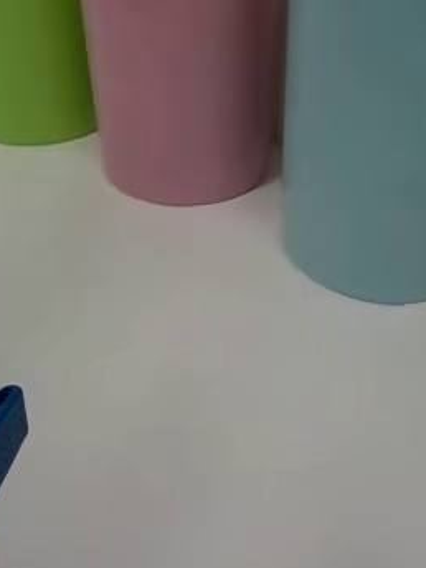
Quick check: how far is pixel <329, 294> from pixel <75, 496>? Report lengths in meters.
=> Approximately 0.209 m
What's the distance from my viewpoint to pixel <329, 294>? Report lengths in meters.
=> Approximately 0.448 m
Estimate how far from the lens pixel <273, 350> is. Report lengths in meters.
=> Approximately 0.408 m
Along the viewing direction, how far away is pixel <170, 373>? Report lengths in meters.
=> Approximately 0.395 m
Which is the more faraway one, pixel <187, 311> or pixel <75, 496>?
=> Pixel <187, 311>
